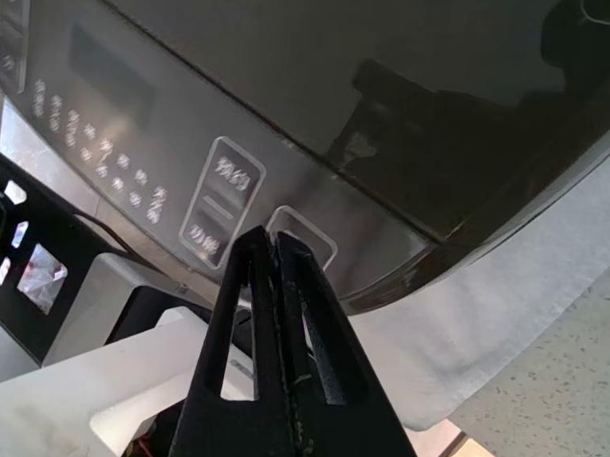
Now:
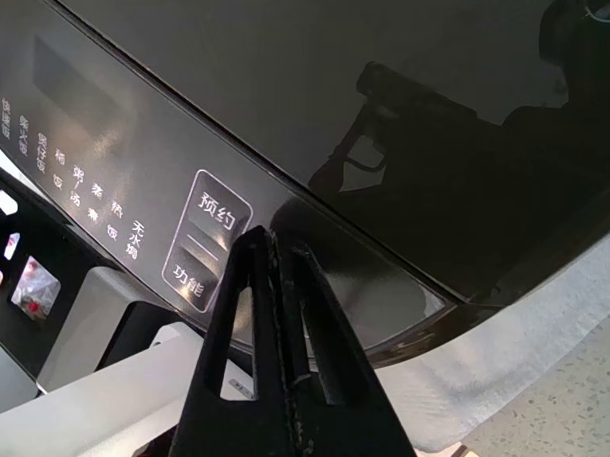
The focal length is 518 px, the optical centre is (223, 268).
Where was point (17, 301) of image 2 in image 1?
[22, 289]
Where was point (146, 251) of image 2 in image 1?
[166, 214]
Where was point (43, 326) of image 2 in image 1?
[49, 312]
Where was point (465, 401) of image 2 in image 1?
[452, 378]
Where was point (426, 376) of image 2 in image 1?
[415, 356]
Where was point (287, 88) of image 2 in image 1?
[299, 62]
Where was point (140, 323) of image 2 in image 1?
[145, 307]
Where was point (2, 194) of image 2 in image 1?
[11, 184]
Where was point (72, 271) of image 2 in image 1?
[78, 257]
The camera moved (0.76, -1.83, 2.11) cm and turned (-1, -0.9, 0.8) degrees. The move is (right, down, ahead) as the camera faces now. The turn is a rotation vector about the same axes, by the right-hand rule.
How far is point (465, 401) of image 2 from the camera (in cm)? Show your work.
Same point in image 1: (452, 378)
Lens distortion: small
With the camera's turn undone = (452, 378) rotated by (1, 0.9, -0.8) degrees = (462, 366)
Parallax in y = 366 − 401 = -35 px
Pixels from centre = 366 − 268 = 98 px
Depth = (focal length × move down − pixels from centre × move ahead) ÷ parallax = (518 × (-1.83) − 98 × 2.11) ÷ (-35) = (-947.94 − 206.78) ÷ (-35) = -1154.72 ÷ (-35) = 33.0 cm
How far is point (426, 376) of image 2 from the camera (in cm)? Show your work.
Same point in image 1: (415, 356)
Lens distortion: small
With the camera's turn undone = (415, 356) rotated by (1, 0.9, -0.8) degrees = (425, 344)
Parallax in y = 344 − 376 = -32 px
Pixels from centre = 344 − 268 = 76 px
Depth = (focal length × move down − pixels from centre × move ahead) ÷ parallax = (518 × (-1.83) − 76 × 2.11) ÷ (-32) = (-947.94 − 160.36) ÷ (-32) = -1108.3 ÷ (-32) = 34.6 cm
